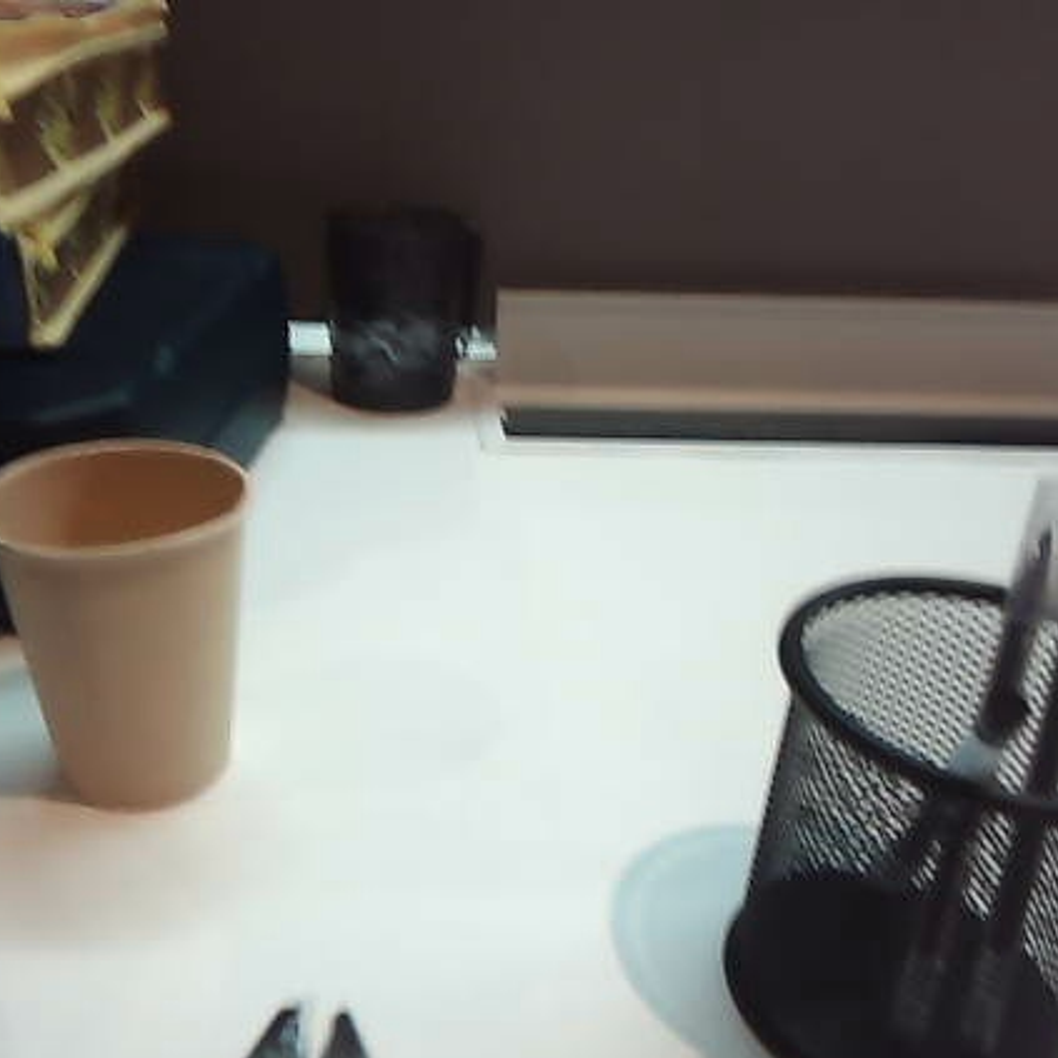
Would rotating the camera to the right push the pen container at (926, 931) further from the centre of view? no
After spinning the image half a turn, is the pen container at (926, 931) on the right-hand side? no
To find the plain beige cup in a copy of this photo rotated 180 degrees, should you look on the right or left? right
